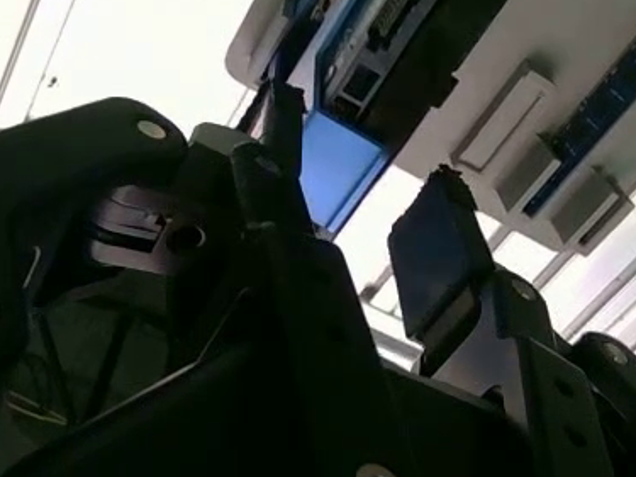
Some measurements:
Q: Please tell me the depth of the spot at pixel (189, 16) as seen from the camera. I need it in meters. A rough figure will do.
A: 0.30 m
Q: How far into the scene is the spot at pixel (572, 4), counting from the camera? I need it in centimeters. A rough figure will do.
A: 29 cm
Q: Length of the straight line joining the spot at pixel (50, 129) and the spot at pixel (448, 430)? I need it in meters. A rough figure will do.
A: 0.07 m
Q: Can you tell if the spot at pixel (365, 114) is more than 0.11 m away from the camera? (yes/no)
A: Yes
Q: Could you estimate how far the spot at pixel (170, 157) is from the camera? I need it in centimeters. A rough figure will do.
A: 10 cm
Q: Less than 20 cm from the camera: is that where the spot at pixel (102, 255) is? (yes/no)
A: Yes
